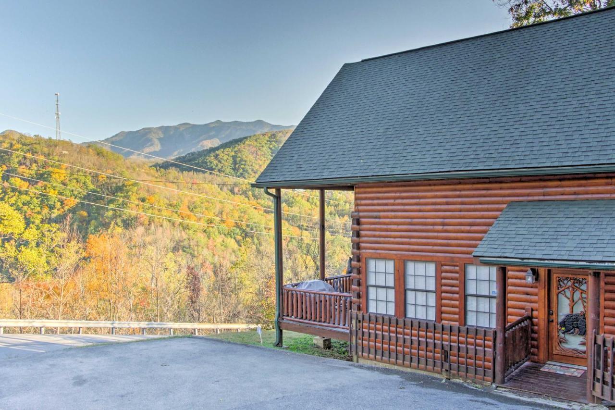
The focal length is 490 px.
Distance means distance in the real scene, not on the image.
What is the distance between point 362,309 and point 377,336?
0.83m

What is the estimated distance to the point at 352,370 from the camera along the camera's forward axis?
33.9ft

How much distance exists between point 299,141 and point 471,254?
5858 millimetres

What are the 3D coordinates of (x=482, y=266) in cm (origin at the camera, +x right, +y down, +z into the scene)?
(333, 116, 935)

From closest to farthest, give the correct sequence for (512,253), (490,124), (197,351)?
1. (512,253)
2. (490,124)
3. (197,351)

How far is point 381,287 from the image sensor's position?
1109 cm

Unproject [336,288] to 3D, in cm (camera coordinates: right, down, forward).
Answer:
(86, 248, 1458)

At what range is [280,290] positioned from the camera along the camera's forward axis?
43.4ft

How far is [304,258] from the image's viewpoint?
156 ft

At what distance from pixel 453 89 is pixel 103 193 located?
47.7 m

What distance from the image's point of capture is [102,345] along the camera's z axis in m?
13.8

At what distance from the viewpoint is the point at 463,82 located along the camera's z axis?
39.8ft

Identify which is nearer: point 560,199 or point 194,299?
point 560,199

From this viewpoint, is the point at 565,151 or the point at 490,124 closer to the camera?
the point at 565,151

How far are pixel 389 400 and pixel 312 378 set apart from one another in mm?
1994

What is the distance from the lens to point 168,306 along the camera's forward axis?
36656mm

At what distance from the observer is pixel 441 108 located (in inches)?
461

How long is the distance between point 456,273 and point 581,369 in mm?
2764

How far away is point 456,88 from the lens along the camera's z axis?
476 inches

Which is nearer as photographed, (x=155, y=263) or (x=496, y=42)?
(x=496, y=42)

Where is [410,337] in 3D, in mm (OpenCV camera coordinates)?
(2110, 2717, 10094)

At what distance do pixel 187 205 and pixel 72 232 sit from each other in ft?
54.2

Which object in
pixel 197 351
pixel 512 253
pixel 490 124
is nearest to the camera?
pixel 512 253
